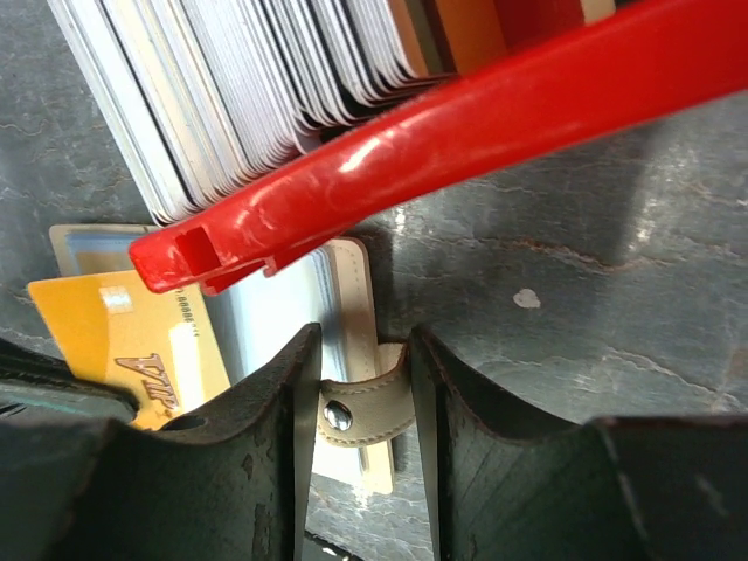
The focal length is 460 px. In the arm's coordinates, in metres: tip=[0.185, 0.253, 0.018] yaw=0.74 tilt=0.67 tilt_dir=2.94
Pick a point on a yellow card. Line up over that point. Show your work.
Yellow card: pixel (123, 336)
Where the gripper would land: (370, 331)
Gap right in the picture ≈ -0.084 m
Gap up in the picture ≈ -0.005 m
Picture right, in the arm's axes = (cos(yaw), sin(yaw)) = (cos(0.74), sin(0.74)) = (0.738, 0.674)
Picture up, in the arm's axes = (-sin(yaw), cos(yaw)) = (-0.674, 0.738)
Move = gap right * picture right + gap up * picture up = -0.084 * (0.738, 0.674) + (-0.005) * (-0.674, 0.738) = (-0.059, -0.060) m
New position = tip + move = (0.185, 0.253) + (-0.059, -0.060) = (0.126, 0.193) m
Length of the move = sqrt((-0.059)^2 + (-0.060)^2) = 0.084 m
Already lined up (within 0.02 m)? 0.084 >= 0.02, so no
